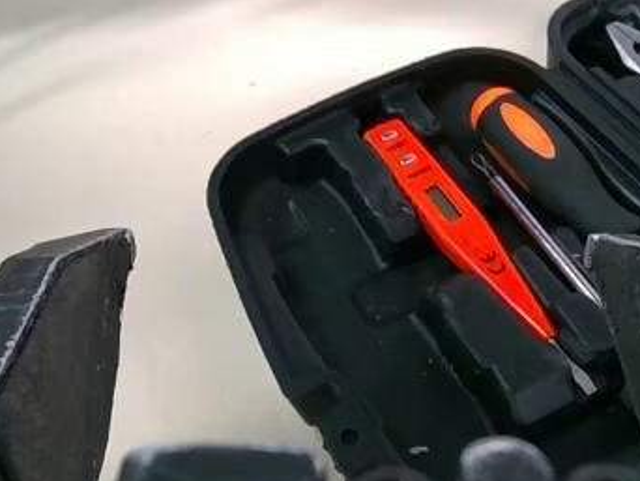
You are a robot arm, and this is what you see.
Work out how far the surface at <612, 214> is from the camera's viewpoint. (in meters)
About 0.242 meters from the camera.
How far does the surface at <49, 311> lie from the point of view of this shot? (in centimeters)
Somewhere near 7.1 centimeters.
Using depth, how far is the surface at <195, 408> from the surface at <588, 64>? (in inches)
approx 7.8 inches
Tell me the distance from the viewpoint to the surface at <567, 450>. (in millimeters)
208 millimeters or so.
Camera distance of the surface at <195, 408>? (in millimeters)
Somewhere near 231 millimeters.
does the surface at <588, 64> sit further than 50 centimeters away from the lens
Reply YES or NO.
NO
